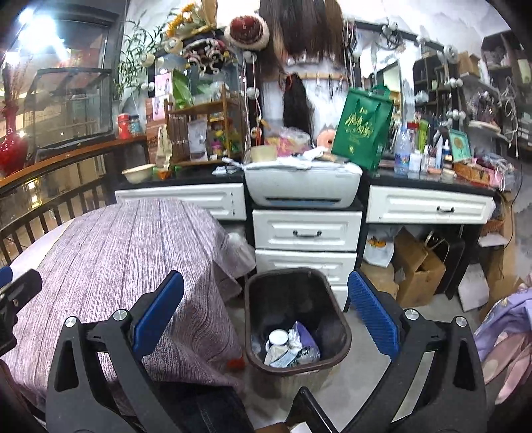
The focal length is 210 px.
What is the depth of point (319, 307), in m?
0.507
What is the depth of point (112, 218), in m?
0.534
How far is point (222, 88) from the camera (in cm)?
76.2
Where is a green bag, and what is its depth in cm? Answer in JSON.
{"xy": [361, 130], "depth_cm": 67.9}
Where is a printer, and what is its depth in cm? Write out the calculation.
Location: (302, 186)
Edge pixels: (245, 180), (358, 184)
Size in the image = sqrt((358 - 245)^2 + (184 - 180)^2) = 113 px
Actual size: about 40.0 cm
Depth = focal length * actual size / size in the image = 210 * 40.0 / 113 = 74.3 cm
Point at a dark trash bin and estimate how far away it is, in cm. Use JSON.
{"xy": [295, 319], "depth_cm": 60.2}
